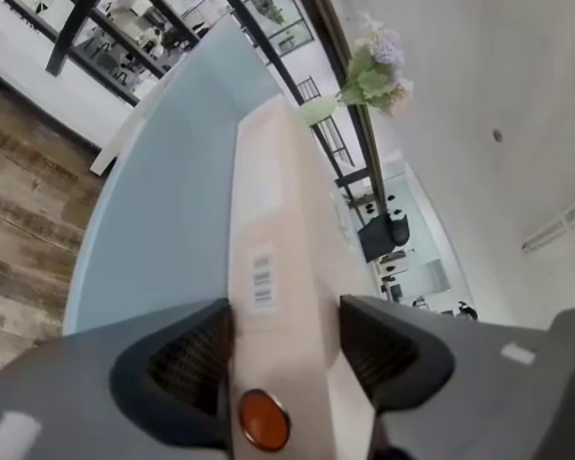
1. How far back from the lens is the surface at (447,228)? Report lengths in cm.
Depth: 269.4 cm.
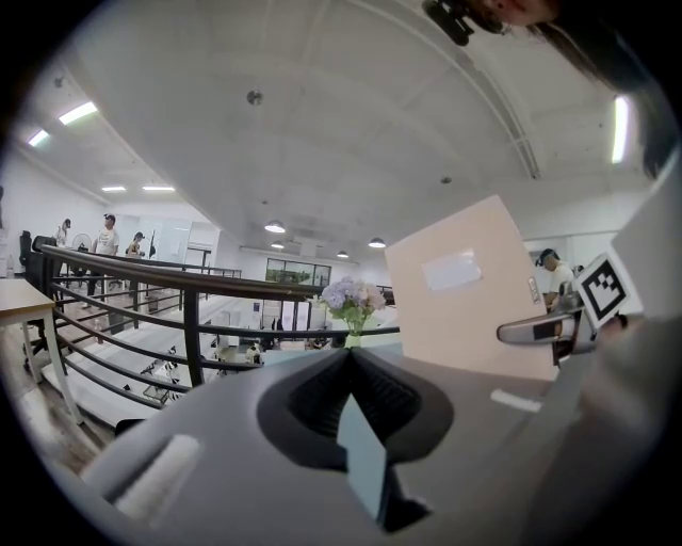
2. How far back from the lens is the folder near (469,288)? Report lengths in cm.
Depth: 21.3 cm.
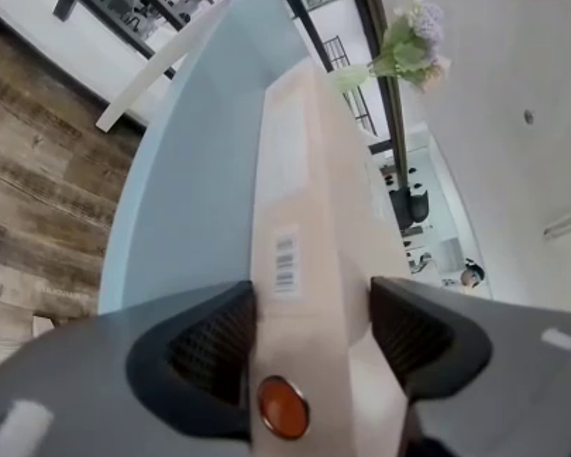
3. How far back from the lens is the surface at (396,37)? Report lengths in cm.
Depth: 25.3 cm.
